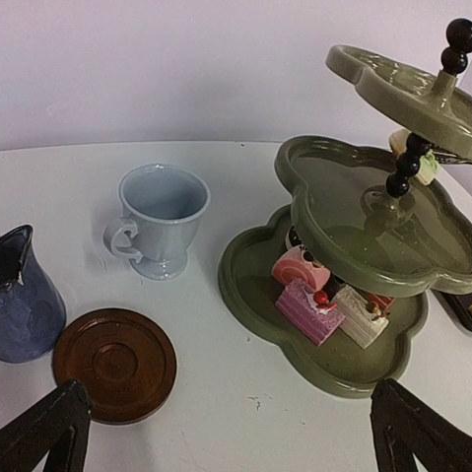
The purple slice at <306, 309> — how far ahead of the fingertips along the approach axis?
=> around 19.7 cm
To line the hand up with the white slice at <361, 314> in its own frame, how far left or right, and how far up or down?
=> right 13.6 cm; down 13.5 cm
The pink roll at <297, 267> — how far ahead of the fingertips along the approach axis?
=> around 24.3 cm
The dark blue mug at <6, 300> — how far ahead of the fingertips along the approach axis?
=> around 10.5 cm
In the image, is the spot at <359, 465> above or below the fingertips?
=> below
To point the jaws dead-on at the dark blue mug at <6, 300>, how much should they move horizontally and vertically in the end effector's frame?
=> left 17.1 cm; down 4.9 cm
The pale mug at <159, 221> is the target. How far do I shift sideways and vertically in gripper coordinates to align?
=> left 6.3 cm; down 2.5 cm
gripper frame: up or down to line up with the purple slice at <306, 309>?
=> down
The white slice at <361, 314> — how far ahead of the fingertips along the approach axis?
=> around 20.0 cm
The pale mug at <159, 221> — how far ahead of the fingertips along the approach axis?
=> around 19.4 cm
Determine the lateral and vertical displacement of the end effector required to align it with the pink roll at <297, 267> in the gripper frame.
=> right 6.8 cm; down 10.0 cm
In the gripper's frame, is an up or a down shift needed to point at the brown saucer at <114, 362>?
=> down
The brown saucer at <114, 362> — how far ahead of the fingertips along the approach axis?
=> around 12.9 cm
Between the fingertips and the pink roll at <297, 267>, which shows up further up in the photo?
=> the pink roll at <297, 267>
